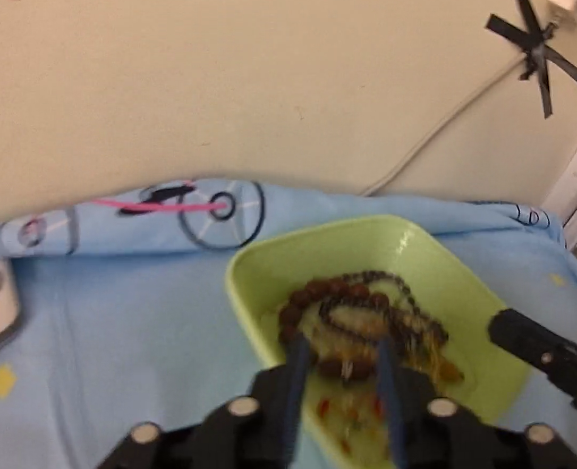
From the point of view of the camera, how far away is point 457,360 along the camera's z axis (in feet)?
0.715

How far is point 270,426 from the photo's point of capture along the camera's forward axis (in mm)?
70

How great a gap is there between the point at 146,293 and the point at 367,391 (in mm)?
168

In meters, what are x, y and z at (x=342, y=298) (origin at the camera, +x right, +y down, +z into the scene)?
(0.041, 0.049, 0.244)

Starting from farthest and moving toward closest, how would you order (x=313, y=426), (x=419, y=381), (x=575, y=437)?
1. (x=575, y=437)
2. (x=313, y=426)
3. (x=419, y=381)

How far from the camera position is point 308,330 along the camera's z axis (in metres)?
0.223

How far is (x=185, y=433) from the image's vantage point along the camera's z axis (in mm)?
68

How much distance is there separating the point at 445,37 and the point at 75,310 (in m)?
0.365

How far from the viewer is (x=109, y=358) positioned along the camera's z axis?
0.587ft

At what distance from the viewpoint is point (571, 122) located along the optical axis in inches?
13.16

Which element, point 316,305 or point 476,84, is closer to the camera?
point 316,305

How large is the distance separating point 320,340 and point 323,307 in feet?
0.094

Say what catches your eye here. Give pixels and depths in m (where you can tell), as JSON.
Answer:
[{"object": "blue cartoon bedsheet", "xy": [114, 368], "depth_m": 0.175}, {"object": "green tray", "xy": [251, 262], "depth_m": 0.209}, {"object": "bead bracelets", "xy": [364, 305]}]

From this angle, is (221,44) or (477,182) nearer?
(221,44)

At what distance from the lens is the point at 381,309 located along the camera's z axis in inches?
9.25

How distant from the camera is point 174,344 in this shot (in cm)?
19.8

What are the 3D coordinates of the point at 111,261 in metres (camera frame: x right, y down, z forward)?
(-0.141, 0.017, 0.232)

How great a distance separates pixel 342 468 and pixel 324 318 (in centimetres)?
12.4
